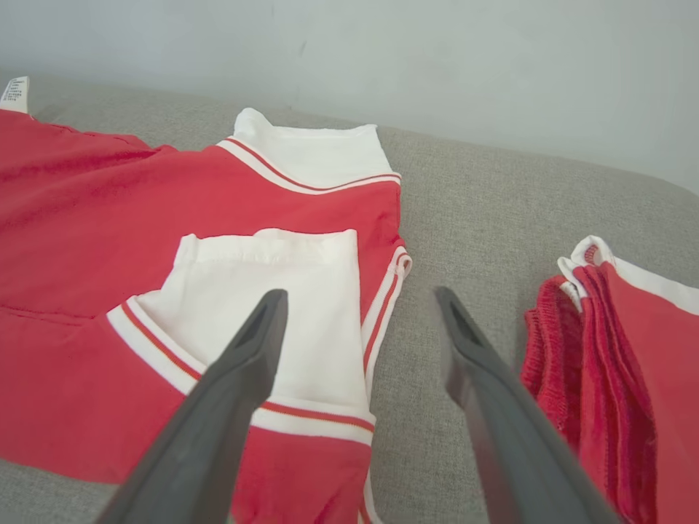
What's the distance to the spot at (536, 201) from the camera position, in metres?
Estimated at 0.297 m.
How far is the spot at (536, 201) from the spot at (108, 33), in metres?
approx 0.592 m
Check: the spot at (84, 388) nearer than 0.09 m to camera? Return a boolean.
False
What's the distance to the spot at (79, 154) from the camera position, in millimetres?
Close to 286 mm.
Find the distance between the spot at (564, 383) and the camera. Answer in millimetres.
Close to 171 mm.
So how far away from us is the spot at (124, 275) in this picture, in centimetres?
23.7 cm.
